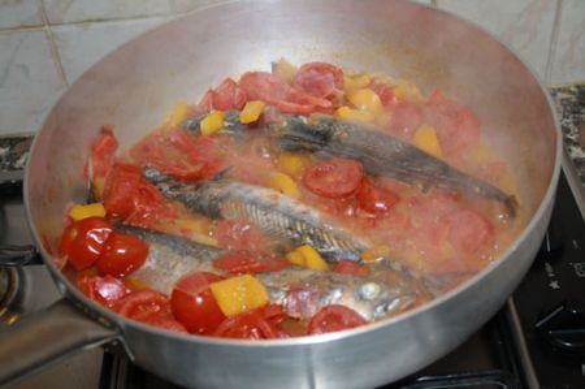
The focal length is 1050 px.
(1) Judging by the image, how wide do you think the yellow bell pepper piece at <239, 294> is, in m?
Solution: 0.020
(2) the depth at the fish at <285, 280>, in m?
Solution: 0.585
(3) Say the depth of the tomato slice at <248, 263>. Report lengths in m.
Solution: 0.607
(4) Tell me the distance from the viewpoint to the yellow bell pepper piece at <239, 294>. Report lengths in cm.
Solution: 57.2
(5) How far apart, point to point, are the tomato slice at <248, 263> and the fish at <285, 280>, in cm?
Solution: 3.2
